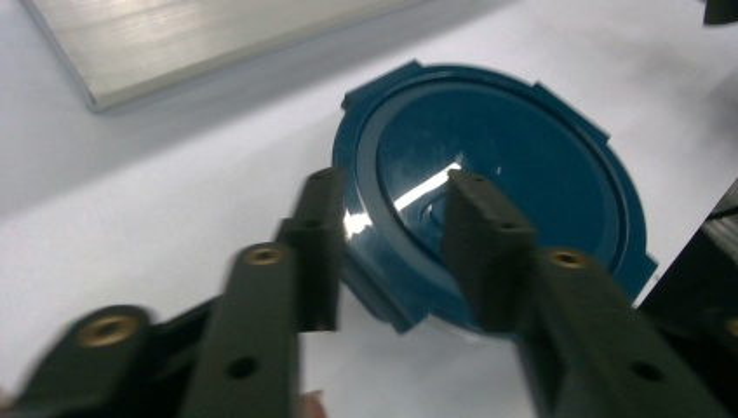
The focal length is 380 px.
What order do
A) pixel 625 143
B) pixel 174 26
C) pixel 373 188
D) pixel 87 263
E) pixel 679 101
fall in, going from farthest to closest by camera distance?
pixel 679 101
pixel 625 143
pixel 174 26
pixel 87 263
pixel 373 188

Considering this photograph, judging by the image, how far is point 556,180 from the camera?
0.594 feet

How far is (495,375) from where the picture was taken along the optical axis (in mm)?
193

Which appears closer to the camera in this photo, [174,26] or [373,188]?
[373,188]

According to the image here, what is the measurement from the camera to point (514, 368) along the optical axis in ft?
0.643

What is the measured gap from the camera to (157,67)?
9.71 inches

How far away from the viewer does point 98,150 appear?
0.220 meters

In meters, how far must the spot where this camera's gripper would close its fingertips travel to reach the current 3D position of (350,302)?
0.108

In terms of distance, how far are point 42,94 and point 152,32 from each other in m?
0.079

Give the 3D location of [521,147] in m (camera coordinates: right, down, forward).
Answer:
(0.076, -0.031, 0.188)

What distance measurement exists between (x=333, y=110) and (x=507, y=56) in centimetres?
17.7

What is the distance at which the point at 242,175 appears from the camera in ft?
0.750

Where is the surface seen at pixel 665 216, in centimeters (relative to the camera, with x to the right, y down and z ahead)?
(21.6, 0.5, 27.2)

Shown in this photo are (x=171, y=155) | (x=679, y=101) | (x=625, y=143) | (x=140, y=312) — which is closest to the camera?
(x=140, y=312)

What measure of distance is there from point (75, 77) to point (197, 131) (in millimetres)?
78

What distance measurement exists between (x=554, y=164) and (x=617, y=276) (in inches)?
2.30

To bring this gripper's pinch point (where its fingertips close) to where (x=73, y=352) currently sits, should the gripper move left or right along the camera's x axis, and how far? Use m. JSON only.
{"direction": "left", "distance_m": 0.048}

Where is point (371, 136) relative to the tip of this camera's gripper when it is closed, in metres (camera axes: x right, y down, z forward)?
(-0.004, -0.029, 0.066)

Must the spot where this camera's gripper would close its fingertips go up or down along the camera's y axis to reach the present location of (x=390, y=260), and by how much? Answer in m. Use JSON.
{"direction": "down", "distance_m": 0.024}

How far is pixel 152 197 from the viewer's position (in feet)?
0.691

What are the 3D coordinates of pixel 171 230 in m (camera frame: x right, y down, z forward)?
(-0.107, 0.012, 0.203)

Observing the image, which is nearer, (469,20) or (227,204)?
(227,204)

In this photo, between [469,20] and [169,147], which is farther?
[469,20]

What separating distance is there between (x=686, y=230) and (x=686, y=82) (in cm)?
19.0

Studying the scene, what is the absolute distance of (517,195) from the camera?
17.3 cm

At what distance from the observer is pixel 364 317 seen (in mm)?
197

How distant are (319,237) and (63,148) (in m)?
0.218
